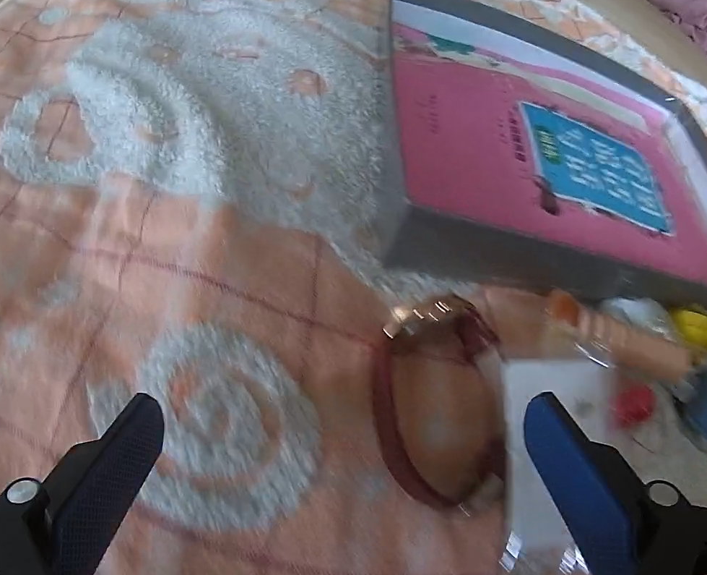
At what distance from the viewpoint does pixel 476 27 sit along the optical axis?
0.961 ft

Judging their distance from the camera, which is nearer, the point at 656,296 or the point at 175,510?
the point at 175,510

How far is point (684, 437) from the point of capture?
0.170m

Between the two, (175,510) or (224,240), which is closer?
(175,510)

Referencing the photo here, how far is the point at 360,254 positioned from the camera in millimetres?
180

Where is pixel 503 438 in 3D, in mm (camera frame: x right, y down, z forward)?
(55, 55, 150)

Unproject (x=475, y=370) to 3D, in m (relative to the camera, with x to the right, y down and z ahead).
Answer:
(0.046, 0.031, 0.163)

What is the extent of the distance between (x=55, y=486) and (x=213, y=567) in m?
0.067

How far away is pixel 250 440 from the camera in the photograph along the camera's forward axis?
0.130 meters

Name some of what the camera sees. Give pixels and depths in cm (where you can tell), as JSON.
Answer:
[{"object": "dark red watch", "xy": [414, 395], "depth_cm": 15.2}, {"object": "white earring card", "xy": [556, 381]}]

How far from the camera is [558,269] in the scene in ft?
0.576

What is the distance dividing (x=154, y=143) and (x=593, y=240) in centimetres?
23.2

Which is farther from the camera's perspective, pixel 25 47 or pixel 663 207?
pixel 663 207

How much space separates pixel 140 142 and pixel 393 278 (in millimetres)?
130

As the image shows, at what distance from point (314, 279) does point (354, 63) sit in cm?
16.2

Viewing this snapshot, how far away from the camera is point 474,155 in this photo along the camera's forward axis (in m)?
0.231

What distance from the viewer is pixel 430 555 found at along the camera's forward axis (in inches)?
4.86

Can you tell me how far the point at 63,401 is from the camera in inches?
4.65
